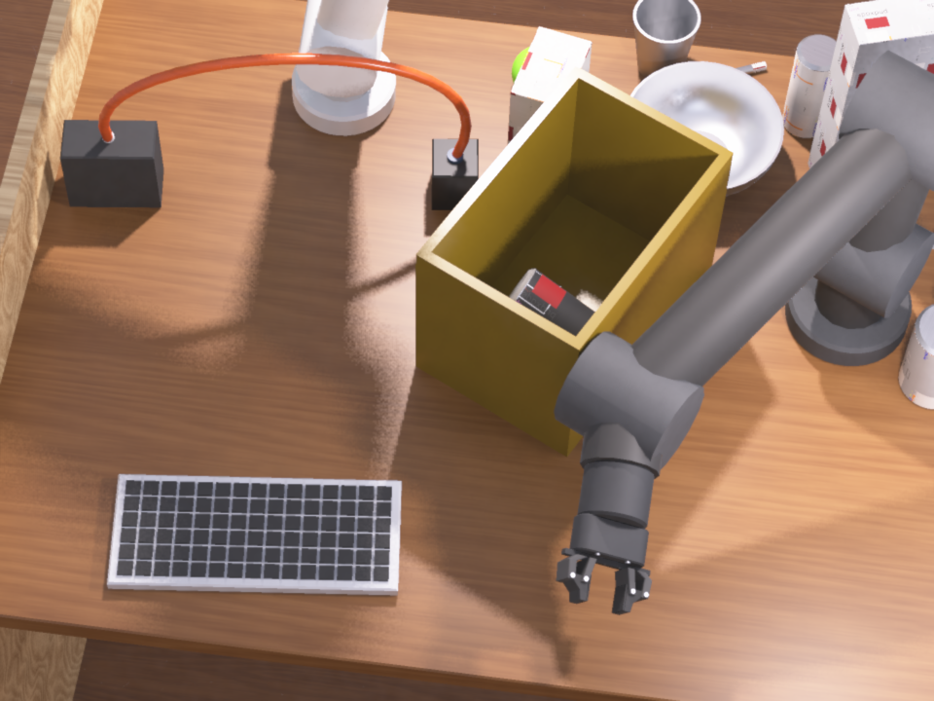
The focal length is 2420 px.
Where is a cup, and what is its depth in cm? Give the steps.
Pixel: (664, 32)
Edges: (635, 38), (693, 38)
Size in the image = 693 - 635 = 58 px
Physical size: about 6.7 cm
Depth = focal length * physical size / size in the image = 2420 * 6.7 / 58 = 279.6 cm
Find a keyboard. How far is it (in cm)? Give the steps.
Pixel: (256, 534)
Edges: (113, 531), (399, 538)
Size in the image = sqrt((399 - 113)^2 + (538 - 531)^2) = 286 px
Physical size: about 30.0 cm
Depth = focal length * physical size / size in the image = 2420 * 30.0 / 286 = 253.8 cm
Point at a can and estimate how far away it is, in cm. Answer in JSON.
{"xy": [808, 85], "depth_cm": 275.6}
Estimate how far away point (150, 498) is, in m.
2.554
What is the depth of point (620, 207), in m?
2.743
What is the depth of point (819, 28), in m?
3.896
